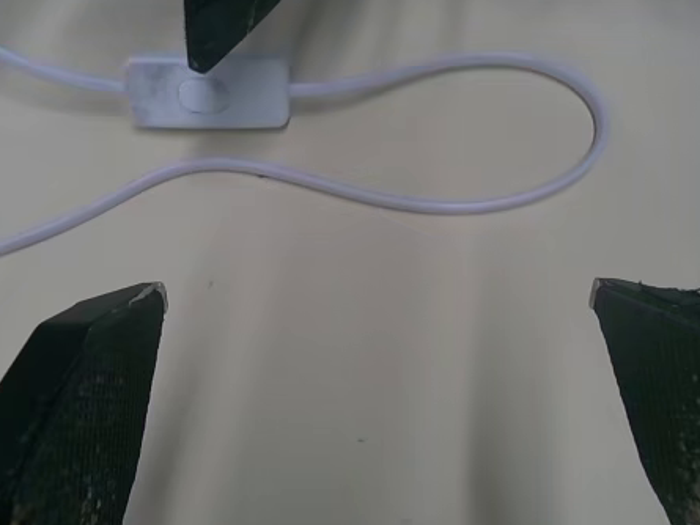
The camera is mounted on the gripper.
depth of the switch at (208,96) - 8.3 inches.
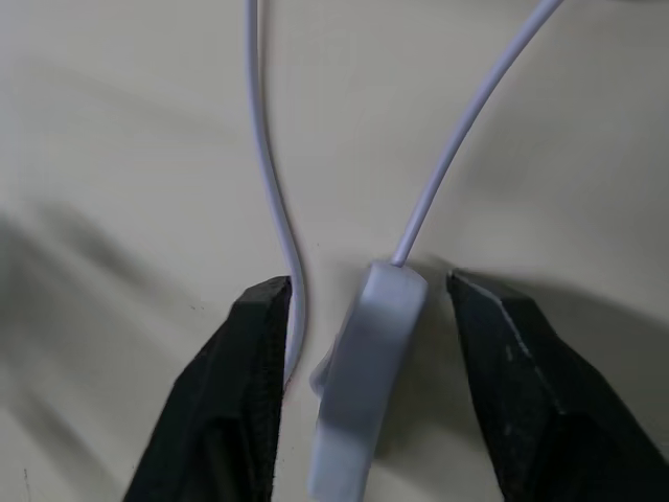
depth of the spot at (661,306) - 3.6 inches.
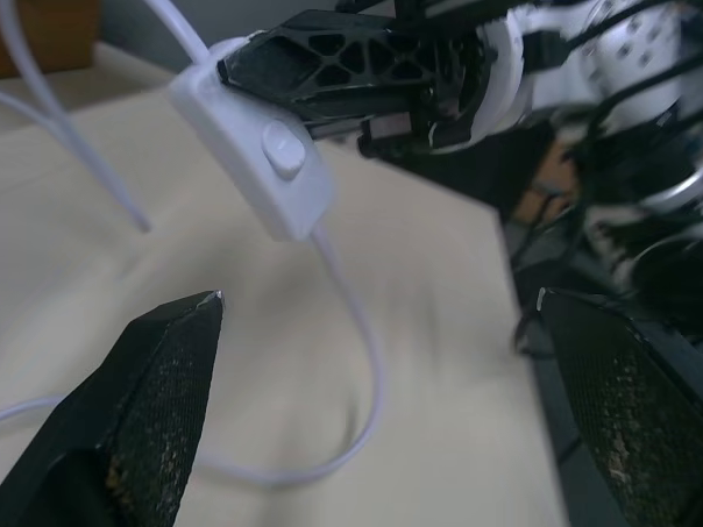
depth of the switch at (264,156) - 4.4 inches.
